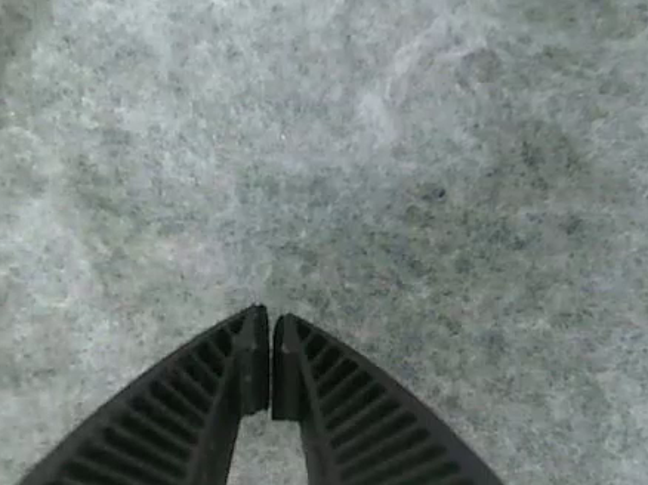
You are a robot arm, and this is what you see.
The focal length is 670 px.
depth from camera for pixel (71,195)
Roughly 13.6cm.
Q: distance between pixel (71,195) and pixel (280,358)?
Roughly 5.6cm.
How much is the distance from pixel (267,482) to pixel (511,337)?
Roughly 6.1cm.
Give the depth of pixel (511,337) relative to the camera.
Roughly 14.7cm.
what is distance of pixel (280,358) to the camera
Roughly 11.8cm.
